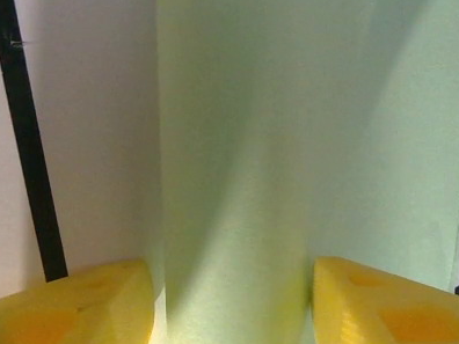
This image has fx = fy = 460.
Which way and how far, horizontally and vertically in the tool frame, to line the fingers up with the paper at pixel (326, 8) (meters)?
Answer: To line the gripper up with the paper at pixel (326, 8) in its own frame, it should move 0.020 meters to the right and 0.050 meters up.
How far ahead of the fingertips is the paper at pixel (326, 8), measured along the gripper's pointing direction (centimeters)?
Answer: Around 2.3 centimeters to go.
